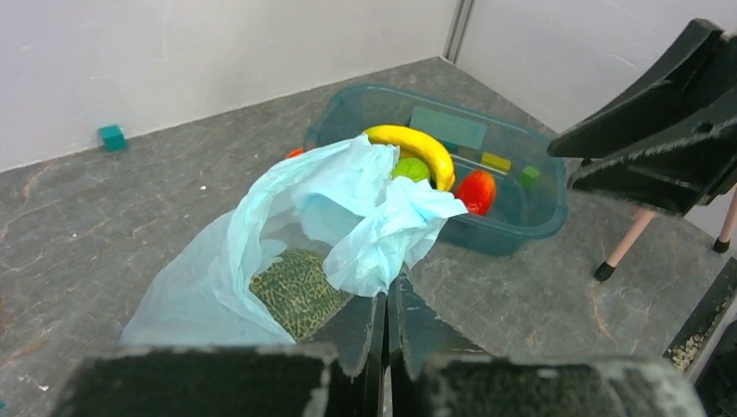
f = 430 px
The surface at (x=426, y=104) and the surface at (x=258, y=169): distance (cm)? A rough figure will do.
28cm.
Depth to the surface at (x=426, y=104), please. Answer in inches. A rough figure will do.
27in.
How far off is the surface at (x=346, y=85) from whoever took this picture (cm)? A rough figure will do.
85cm.
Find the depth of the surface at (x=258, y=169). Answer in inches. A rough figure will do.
26in.
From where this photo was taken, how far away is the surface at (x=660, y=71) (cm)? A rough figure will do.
27cm.
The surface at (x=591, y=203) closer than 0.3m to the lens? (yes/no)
No.
